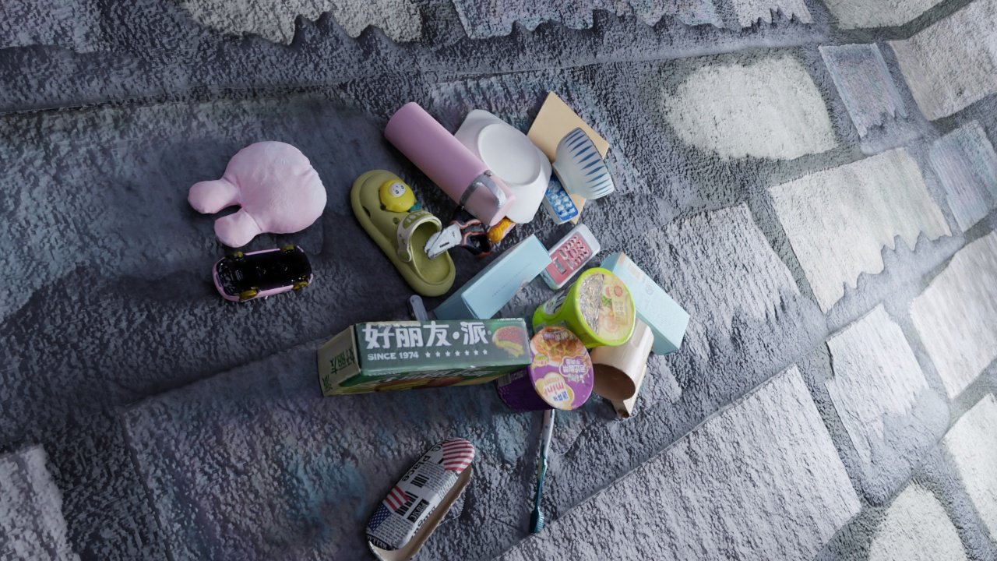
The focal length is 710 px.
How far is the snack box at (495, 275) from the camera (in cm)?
98.8
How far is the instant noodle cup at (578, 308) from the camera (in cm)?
102.4
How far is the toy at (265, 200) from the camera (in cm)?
84.6
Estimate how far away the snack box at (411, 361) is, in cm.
86.8
